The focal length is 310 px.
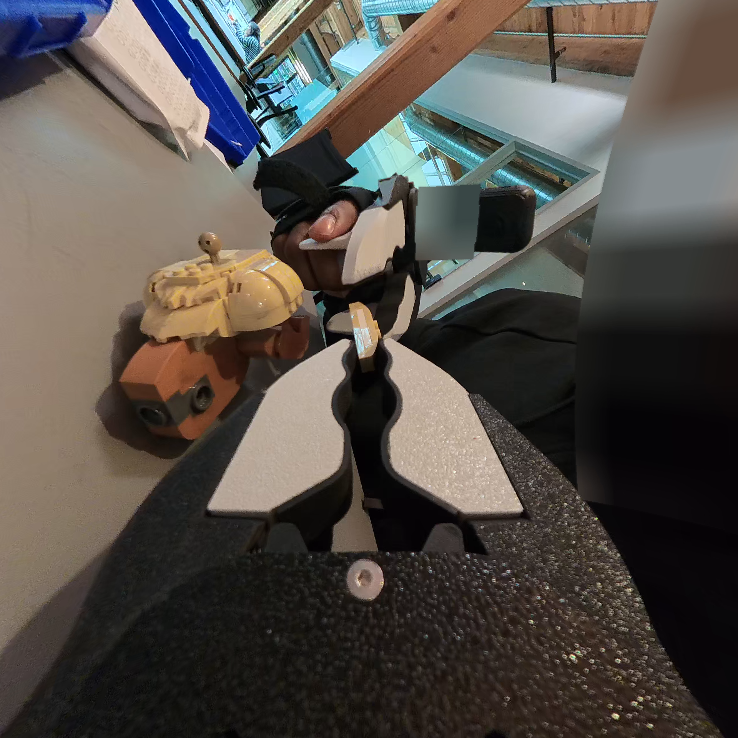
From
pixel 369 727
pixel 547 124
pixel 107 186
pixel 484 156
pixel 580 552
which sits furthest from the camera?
pixel 484 156

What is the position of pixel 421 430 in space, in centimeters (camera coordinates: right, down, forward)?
(1.4, 1.6, 8.2)

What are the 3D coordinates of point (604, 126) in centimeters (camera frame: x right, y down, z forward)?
(169.4, -174.1, 222.4)

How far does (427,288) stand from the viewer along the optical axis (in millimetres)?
2494

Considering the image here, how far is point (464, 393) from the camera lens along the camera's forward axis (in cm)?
9.5

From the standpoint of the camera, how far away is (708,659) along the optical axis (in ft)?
0.514

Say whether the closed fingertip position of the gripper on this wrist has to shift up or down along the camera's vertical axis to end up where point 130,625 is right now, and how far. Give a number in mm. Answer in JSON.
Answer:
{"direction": "down", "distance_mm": 49}

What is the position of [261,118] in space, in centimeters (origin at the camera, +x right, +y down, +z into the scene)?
(-116.6, -270.9, 334.9)

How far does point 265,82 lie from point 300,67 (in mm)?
1304

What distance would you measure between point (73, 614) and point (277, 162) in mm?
225

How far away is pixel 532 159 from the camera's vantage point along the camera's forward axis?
262.1 cm

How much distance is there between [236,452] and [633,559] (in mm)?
246

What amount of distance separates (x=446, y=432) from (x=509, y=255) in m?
2.459

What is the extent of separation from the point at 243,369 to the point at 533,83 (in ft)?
13.620

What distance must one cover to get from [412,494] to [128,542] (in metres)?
0.055

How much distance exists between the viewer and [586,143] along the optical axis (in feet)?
7.360

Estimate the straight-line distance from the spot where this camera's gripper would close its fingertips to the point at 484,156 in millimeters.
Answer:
4610

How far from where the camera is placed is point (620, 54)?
2.369 meters

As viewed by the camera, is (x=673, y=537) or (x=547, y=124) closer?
(x=673, y=537)

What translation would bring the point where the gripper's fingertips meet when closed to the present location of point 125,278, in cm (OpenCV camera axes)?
(-13.3, -3.9, 2.7)

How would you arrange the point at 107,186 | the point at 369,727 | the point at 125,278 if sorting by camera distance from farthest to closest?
the point at 107,186, the point at 125,278, the point at 369,727

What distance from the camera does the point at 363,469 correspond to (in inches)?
11.14

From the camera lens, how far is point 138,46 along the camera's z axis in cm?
27.5

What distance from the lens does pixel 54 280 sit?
134 mm

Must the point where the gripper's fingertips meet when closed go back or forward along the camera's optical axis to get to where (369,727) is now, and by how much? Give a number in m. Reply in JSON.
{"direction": "back", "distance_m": 0.107}

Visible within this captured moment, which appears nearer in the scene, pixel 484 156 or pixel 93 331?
pixel 93 331

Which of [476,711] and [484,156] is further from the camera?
[484,156]
